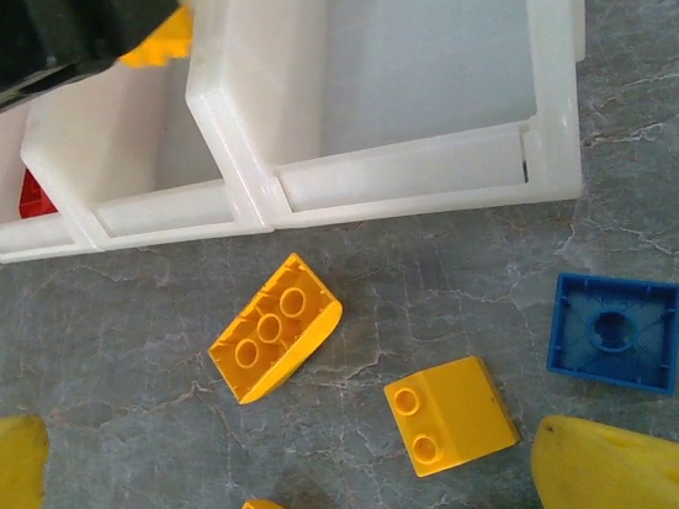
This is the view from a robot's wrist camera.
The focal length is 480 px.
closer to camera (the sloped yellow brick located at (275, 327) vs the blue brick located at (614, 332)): The blue brick
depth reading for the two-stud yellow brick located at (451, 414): 16.1 centimetres
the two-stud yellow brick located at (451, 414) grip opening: 3.7 centimetres
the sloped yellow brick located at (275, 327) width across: 3.7 centimetres
